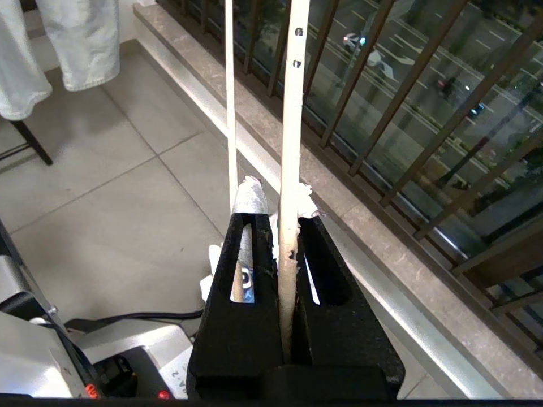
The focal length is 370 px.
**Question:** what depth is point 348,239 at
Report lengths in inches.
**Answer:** 44.9

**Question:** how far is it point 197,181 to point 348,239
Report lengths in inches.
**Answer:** 23.5

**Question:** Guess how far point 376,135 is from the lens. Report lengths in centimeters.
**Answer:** 96.0

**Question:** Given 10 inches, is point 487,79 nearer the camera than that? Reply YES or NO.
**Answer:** NO

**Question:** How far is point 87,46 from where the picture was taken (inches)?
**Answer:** 37.4

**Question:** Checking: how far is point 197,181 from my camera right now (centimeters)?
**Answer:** 138.3

